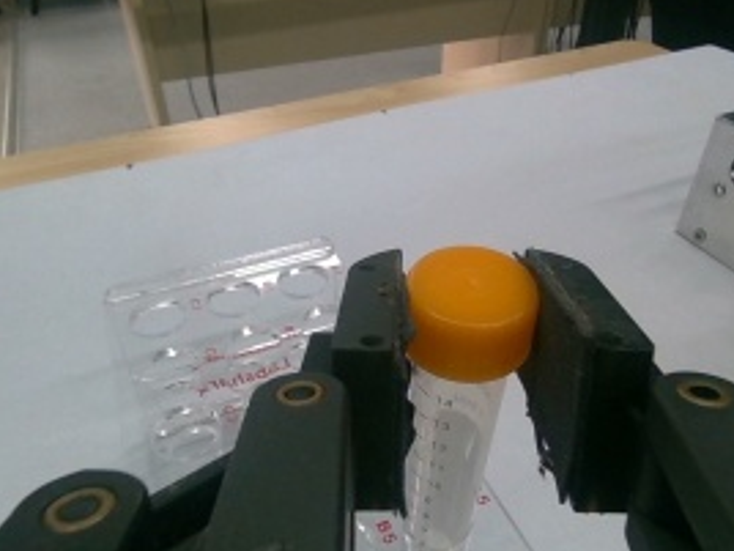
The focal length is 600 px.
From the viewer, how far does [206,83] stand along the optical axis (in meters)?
1.559

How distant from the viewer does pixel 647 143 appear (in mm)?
440

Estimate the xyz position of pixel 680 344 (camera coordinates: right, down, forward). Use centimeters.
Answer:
(15.0, 3.3, 27.4)

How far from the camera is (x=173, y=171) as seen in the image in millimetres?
415

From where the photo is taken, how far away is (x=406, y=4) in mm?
1607

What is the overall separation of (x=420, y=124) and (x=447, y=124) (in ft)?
0.071

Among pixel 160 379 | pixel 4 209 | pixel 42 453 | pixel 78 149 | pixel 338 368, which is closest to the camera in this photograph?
pixel 338 368

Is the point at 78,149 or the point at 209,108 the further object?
the point at 209,108

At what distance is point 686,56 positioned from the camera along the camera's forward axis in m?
0.593

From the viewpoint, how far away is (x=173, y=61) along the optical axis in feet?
4.938

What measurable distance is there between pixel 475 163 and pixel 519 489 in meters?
0.258

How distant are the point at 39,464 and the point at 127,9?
1.529 meters

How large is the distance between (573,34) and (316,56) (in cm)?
80.0

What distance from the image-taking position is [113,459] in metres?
0.235

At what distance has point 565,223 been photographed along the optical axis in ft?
1.171

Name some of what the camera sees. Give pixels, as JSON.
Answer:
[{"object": "clear graduated tube", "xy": [453, 429]}, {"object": "clear plastic rack", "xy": [234, 327]}]

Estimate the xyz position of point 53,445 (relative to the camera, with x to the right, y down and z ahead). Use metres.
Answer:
(-0.124, 0.067, 0.240)

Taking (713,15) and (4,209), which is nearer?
(4,209)
